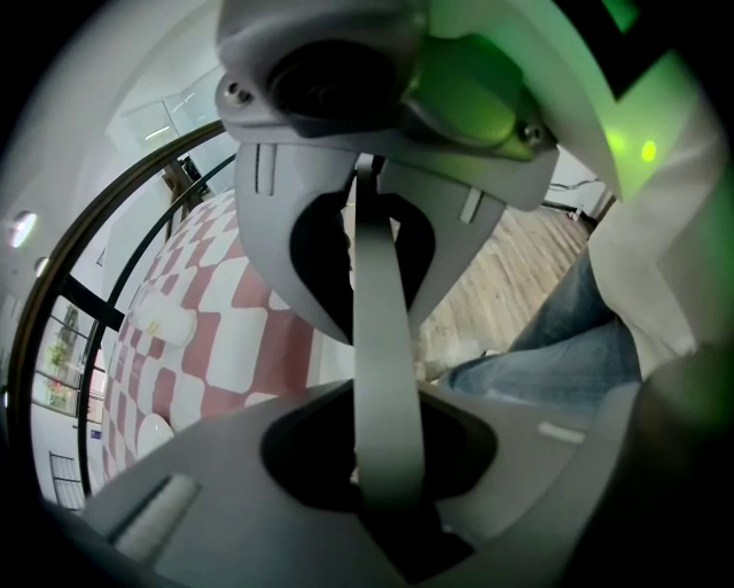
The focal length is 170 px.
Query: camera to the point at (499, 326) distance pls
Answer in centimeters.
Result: Around 83.8 centimeters.
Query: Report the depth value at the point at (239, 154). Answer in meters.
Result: Around 0.046 meters.
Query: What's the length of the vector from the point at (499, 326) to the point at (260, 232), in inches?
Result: Around 43.7 inches.
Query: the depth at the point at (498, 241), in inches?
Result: Around 45.7 inches.
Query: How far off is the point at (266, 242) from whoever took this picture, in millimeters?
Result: Around 70 millimeters.
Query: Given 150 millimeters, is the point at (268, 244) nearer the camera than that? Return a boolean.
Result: True
